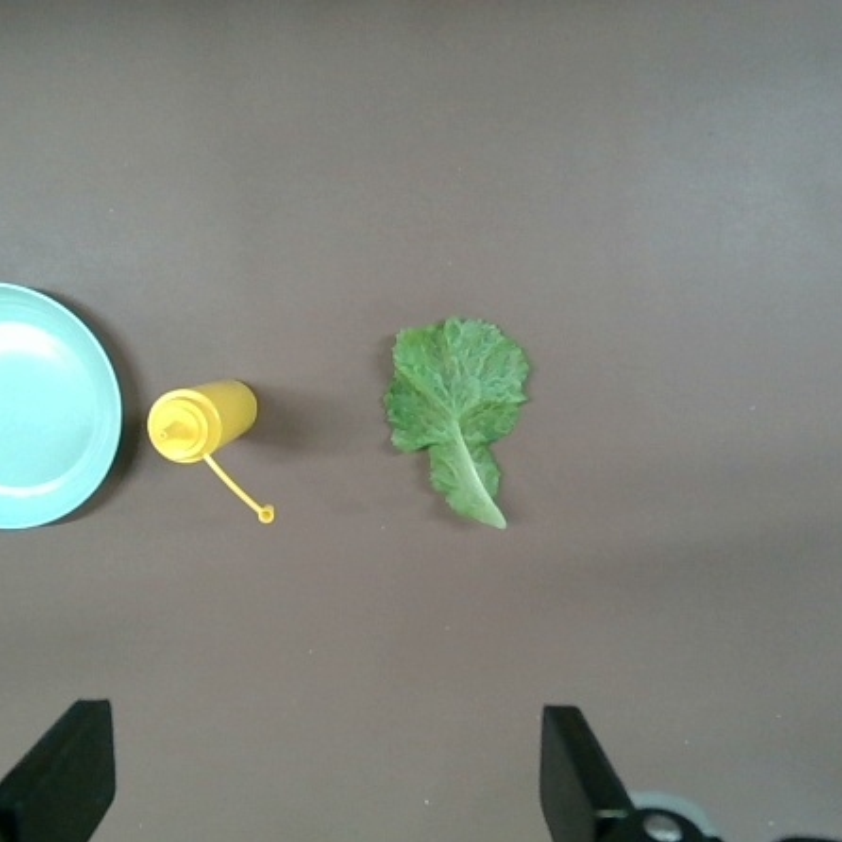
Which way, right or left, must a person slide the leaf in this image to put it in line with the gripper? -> Left.
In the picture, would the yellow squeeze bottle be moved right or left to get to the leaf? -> Right.
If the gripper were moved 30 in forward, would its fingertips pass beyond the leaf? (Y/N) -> Y.
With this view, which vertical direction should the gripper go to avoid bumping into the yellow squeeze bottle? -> Down.
